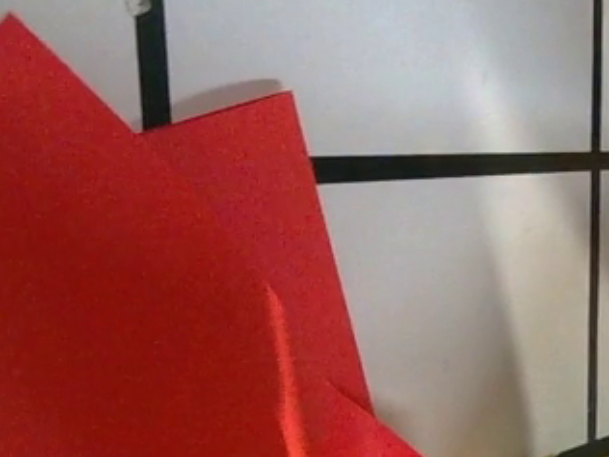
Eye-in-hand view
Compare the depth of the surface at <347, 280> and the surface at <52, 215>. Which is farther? the surface at <347, 280>
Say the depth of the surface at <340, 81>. 11.4 cm
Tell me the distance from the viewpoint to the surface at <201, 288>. 10.0 cm
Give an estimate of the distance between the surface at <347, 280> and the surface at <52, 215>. 4.5 cm
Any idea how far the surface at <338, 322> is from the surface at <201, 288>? 2.4 cm
